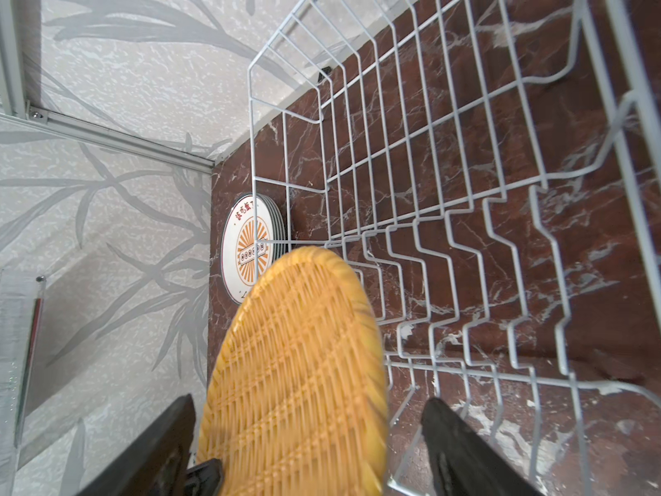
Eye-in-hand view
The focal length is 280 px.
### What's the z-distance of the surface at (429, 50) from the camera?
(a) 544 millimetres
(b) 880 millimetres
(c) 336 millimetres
c

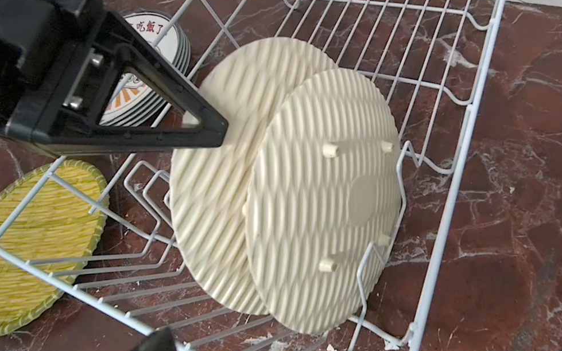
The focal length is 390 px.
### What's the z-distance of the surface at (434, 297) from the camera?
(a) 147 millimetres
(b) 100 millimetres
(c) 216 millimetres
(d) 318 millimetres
d

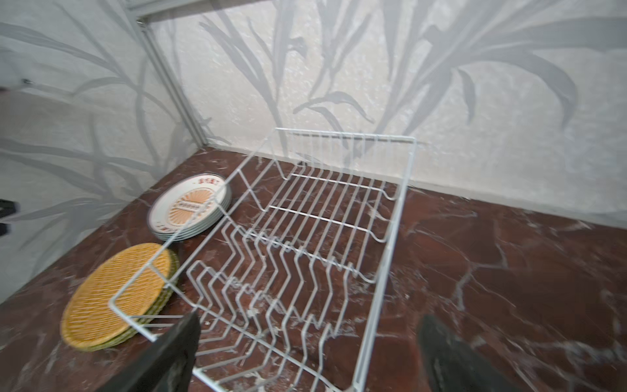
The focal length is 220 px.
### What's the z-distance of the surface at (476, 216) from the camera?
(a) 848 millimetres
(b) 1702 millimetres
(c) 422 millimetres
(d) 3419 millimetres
c

